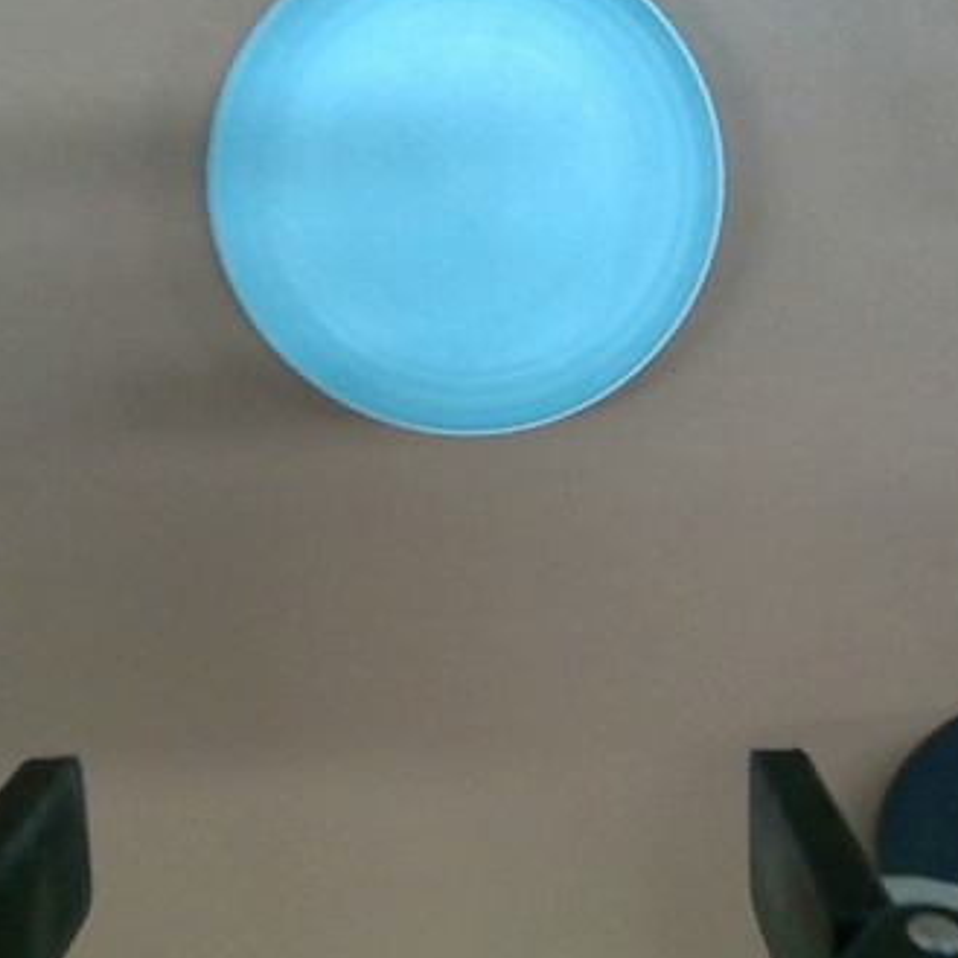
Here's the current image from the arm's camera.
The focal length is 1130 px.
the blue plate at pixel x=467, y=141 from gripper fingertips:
32.7 cm
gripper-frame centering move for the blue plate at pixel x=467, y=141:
0.2 cm right, 11.2 cm up
